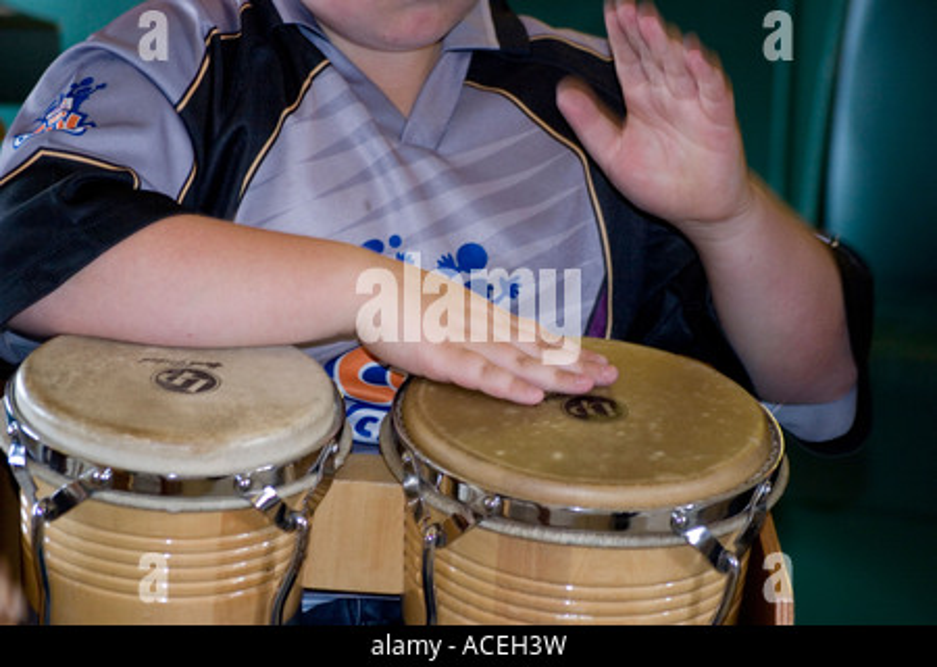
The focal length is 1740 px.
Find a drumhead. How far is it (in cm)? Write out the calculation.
Location: (600, 436)
Edge pixels: (404, 436), (779, 436)
Span in the image = 779 - 404 = 375 px
Actual span ≈ 20.9 cm
Depth = focal length · actual span / span in the image = 1740 · 20.9 / 375 = 97.0 cm
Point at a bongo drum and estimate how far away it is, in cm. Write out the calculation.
Location: (586, 499)
Edge pixels: (411, 515), (786, 478)
Span in the image = √((786 - 411)² + (515 - 478)²) = 377 px
Actual span ≈ 20.6 cm
Depth = focal length · actual span / span in the image = 1740 · 20.6 / 377 = 95.1 cm
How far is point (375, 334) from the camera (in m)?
1.023
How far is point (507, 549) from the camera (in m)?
0.941
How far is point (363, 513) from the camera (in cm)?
104.7
